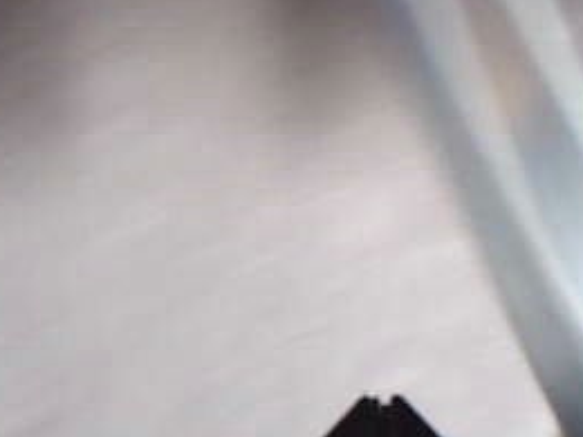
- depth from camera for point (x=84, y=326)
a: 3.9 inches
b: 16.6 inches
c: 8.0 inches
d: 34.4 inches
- c
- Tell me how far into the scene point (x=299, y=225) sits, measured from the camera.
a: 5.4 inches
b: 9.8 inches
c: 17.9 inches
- b
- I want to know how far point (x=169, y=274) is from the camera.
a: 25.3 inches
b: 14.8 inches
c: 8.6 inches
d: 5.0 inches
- c
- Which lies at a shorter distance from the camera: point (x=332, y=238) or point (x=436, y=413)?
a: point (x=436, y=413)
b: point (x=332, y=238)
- b
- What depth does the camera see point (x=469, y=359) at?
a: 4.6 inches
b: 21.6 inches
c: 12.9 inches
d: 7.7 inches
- c
